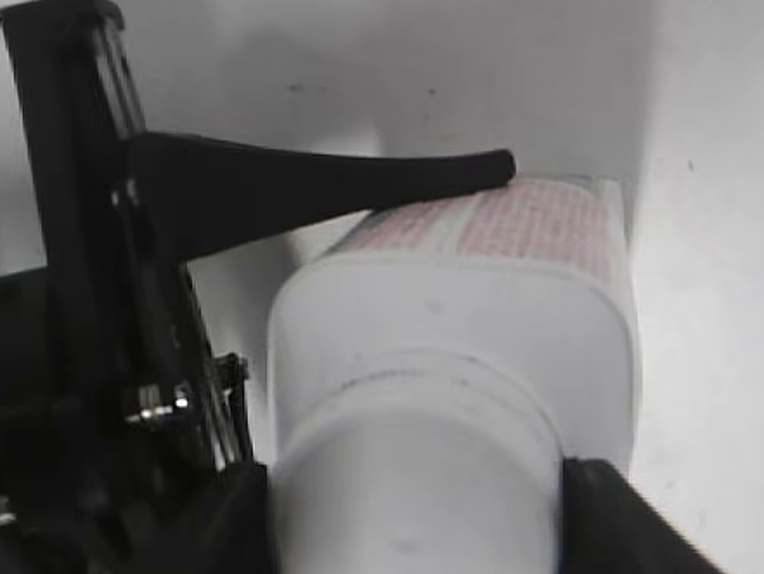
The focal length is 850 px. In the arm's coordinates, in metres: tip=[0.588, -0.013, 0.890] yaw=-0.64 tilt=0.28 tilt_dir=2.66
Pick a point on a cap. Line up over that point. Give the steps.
Cap: at (414, 543)
Going straight down, the gripper lands at: (418, 524)
Error right in the picture ≈ 0.004 m
Error up in the picture ≈ 0.010 m, ignoring height (the point only appears below the landing spot because of the viewpoint)
Picture right, in the arm's axes = (cos(yaw), sin(yaw)) = (cos(-0.64), sin(-0.64)) = (0.802, -0.597)
Picture up, in the arm's axes = (-sin(yaw), cos(yaw)) = (0.597, 0.802)
Move = error right × picture right + error up × picture up = 0.004 × (0.802, -0.597) + 0.010 × (0.597, 0.802) = (0.009, 0.006) m
Target = tip + move = (0.588, -0.013) + (0.009, 0.006) = (0.597, -0.007) m
Length of the move = √(0.009² + 0.006²) = 0.011 m
Lined up already (within 0.02 m)? 0.011 < 0.02, so yes
